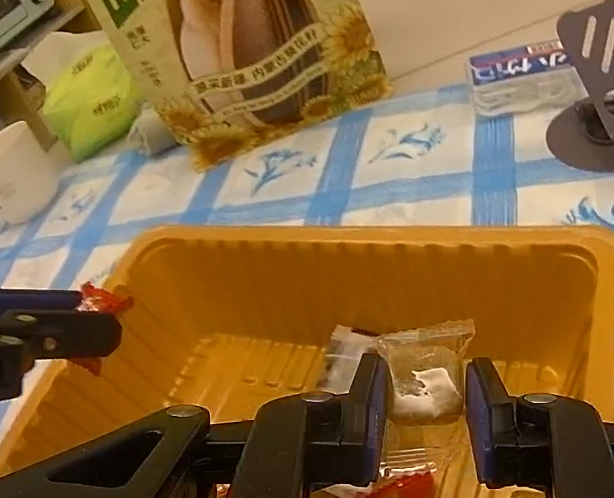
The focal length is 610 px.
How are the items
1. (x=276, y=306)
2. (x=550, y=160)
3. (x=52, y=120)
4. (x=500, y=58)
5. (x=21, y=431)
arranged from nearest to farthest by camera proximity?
1. (x=21, y=431)
2. (x=276, y=306)
3. (x=550, y=160)
4. (x=500, y=58)
5. (x=52, y=120)

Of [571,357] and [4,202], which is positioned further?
[4,202]

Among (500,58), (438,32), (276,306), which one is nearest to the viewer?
(276,306)

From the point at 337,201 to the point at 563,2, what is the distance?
33.7cm

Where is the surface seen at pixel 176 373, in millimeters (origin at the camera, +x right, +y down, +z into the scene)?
(-80, 74, 359)

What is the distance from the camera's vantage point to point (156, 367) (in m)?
0.350

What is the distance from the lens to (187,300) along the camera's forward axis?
366 mm

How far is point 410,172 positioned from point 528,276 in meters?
0.186

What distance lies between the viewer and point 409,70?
1.764ft

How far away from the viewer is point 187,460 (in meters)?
0.085

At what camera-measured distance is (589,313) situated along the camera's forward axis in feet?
0.727

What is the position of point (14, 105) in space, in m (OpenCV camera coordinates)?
(-0.654, -0.299, 1.199)

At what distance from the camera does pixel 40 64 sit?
642 millimetres

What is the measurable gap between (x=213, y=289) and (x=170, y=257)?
33 mm

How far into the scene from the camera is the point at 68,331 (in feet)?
0.706

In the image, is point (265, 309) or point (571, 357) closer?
point (571, 357)

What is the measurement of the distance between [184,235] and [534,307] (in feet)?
0.650

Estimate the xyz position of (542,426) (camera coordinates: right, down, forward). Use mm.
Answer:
(37, 29, 90)

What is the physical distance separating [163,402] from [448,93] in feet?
1.067

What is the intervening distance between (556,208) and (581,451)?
0.295m

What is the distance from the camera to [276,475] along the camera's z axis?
75mm

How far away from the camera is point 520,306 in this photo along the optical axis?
0.848 feet

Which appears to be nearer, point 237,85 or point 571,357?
point 571,357
